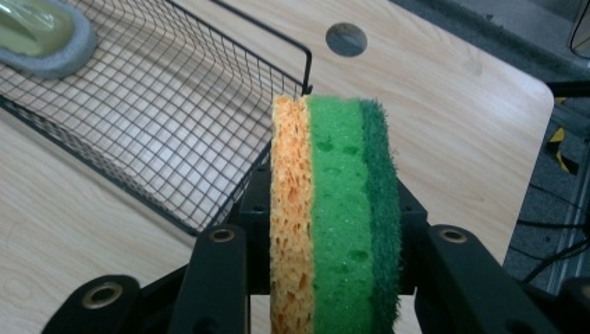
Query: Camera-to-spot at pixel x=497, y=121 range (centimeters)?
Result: 33.9 cm
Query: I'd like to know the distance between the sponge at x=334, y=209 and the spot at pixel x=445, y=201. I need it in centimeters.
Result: 27.9 cm
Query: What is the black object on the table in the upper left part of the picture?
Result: A wire mesh basket
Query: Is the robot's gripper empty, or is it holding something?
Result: Holding something
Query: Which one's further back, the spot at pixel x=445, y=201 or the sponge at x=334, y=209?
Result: the spot at pixel x=445, y=201
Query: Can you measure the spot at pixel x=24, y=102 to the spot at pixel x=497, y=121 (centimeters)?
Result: 49.6 cm
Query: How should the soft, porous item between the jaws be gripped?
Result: Gently, without squeezing it too hard
